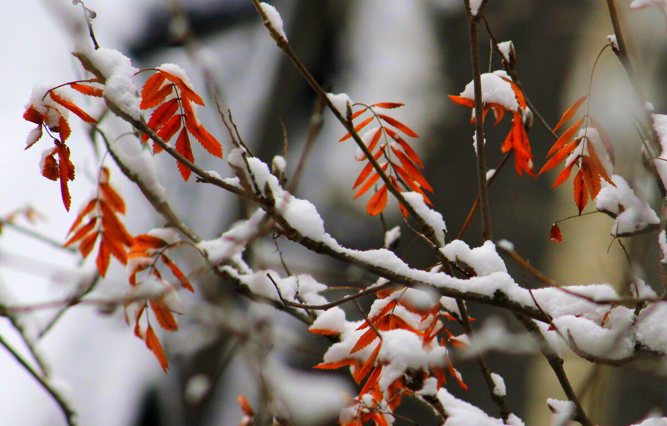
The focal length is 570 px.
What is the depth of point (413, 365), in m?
0.373
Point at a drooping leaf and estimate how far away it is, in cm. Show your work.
Position in the image: (184, 153)
Endpoints: (183, 129), (186, 180)
Apparent span = √((186 - 183)² + (180 - 129)²) = 51 px
Real span ≈ 4.0 cm
Distance from the camera = focal length × real span / apparent span = 570 × 4.0 / 51 = 44.7 cm
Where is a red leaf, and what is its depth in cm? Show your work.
Position in the image: (64, 173)
Endpoints: (63, 143), (67, 210)
Apparent span = √((67 - 63)² + (210 - 143)²) = 67 px
Real span ≈ 4.9 cm
Distance from the camera = focal length × real span / apparent span = 570 × 4.9 / 67 = 41.7 cm
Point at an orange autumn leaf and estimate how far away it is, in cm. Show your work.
Position in the image: (156, 348)
Endpoints: (148, 326), (166, 371)
Apparent span = √((166 - 148)² + (371 - 326)²) = 48 px
Real span ≈ 4.3 cm
Distance from the camera = focal length × real span / apparent span = 570 × 4.3 / 48 = 51.1 cm
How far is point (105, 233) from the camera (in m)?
0.531
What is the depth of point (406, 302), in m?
0.458
